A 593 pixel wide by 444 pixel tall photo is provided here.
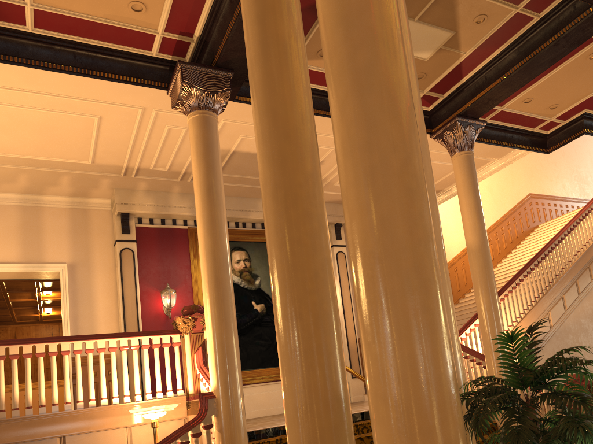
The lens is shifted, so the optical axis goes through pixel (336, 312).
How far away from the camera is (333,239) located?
1236 centimetres

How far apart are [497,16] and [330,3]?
206 inches

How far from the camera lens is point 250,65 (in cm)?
286

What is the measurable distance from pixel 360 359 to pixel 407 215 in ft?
33.8

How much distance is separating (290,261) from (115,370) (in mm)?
4523

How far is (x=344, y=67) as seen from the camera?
2012mm

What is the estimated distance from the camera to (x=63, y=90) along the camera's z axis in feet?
22.0

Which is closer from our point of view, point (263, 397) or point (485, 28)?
point (485, 28)

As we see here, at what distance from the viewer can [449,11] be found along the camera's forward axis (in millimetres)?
6064

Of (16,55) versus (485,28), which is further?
(485,28)

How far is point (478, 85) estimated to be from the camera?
7.51 meters

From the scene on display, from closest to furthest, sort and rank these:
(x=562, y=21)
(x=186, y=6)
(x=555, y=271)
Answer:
(x=186, y=6)
(x=562, y=21)
(x=555, y=271)

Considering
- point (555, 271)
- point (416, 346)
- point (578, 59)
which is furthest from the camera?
point (555, 271)

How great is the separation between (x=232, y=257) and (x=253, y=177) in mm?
1894

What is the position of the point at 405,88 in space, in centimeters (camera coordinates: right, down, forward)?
(27, -89, 202)

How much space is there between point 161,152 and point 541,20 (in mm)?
6134

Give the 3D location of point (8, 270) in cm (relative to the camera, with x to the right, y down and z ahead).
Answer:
(-596, -75, 916)

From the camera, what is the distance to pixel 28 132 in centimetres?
754

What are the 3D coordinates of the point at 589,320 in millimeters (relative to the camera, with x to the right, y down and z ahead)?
(5570, 199, 11075)

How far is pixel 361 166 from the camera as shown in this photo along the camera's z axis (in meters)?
1.94

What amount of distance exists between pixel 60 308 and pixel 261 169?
38.5ft

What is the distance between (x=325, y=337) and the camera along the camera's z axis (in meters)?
2.56
